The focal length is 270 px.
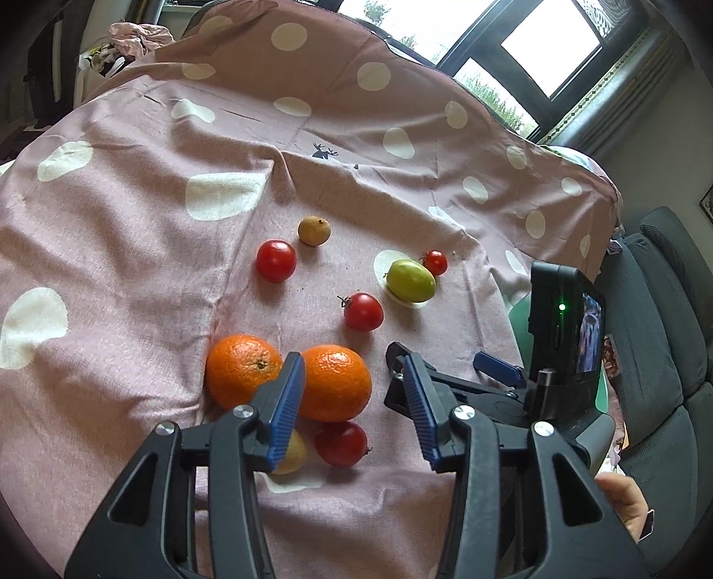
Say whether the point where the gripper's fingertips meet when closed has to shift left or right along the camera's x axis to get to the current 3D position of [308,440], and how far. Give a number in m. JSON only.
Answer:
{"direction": "left", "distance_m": 0.028}

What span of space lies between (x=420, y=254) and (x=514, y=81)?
4.274ft

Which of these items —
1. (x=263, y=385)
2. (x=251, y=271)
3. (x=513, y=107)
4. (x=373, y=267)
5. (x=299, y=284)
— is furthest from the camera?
(x=513, y=107)

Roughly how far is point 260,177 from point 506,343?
0.283m

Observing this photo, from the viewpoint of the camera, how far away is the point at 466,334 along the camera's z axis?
0.874 feet

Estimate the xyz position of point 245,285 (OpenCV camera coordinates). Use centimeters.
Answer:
(-7.3, -0.4, 17.0)

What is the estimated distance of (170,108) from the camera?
22.6 cm

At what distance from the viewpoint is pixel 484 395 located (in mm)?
130

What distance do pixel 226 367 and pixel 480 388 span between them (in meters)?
0.138

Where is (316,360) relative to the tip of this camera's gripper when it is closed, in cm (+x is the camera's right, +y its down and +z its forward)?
(-2.1, 0.1, 0.5)

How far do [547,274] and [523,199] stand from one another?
0.585 metres

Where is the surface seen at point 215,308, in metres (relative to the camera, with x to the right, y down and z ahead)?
(-0.073, 0.009, 0.128)

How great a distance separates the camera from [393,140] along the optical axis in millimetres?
427

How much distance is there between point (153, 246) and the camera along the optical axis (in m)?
0.144

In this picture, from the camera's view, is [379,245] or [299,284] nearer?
[299,284]

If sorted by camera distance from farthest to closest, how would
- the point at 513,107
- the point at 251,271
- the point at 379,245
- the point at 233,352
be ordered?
the point at 513,107 > the point at 379,245 > the point at 251,271 > the point at 233,352

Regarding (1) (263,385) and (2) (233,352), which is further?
(2) (233,352)

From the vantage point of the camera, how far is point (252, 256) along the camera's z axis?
7.21 inches

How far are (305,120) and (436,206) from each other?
0.832 feet

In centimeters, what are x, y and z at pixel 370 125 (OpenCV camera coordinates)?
(2.2, -29.1, 41.6)

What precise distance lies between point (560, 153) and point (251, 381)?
947 mm

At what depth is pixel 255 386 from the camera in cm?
11.2

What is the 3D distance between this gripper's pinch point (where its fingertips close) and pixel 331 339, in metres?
0.063

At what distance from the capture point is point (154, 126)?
0.201 m

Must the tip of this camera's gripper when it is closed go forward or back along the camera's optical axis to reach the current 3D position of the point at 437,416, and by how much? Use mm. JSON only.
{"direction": "back", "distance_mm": 53}

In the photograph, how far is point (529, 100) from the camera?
36.43 inches

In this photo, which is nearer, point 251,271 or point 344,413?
point 344,413
